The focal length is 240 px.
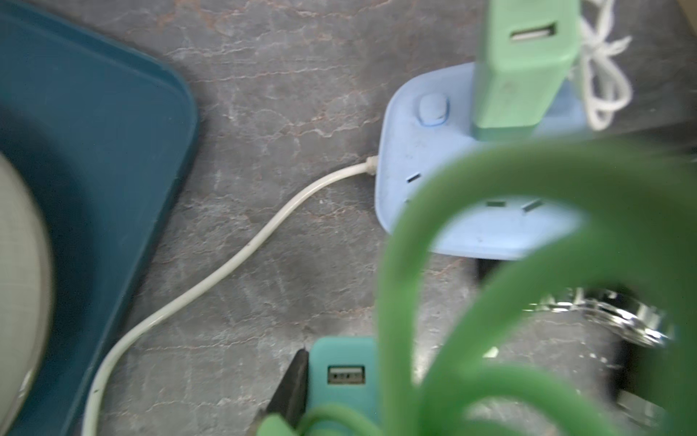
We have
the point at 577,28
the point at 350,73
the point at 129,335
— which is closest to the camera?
the point at 577,28

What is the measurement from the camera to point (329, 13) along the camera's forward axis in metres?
0.175

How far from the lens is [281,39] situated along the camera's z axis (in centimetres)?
17.0

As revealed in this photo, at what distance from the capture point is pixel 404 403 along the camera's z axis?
0.068 m

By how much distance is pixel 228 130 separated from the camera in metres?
0.161

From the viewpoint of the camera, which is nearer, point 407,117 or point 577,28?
point 577,28

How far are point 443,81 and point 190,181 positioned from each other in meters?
0.163

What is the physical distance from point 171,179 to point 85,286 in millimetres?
75

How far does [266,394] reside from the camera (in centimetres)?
15.1

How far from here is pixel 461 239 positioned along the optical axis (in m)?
0.123

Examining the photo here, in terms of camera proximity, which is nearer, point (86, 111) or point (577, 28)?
point (577, 28)

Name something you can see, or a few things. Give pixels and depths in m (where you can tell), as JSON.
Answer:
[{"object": "light blue power strip", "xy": [422, 180]}, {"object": "teal USB plug", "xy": [341, 355], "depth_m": 0.082}, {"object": "green cable", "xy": [400, 271]}]

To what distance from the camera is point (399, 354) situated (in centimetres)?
8.3

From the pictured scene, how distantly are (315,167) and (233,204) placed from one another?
58 millimetres

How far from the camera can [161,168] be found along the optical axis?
150 millimetres

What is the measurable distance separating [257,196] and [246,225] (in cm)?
1.9

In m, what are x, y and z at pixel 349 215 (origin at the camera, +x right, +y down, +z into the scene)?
(0.002, -0.003, 0.166)

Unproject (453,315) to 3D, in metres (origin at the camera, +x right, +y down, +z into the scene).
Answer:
(0.074, 0.061, 0.167)
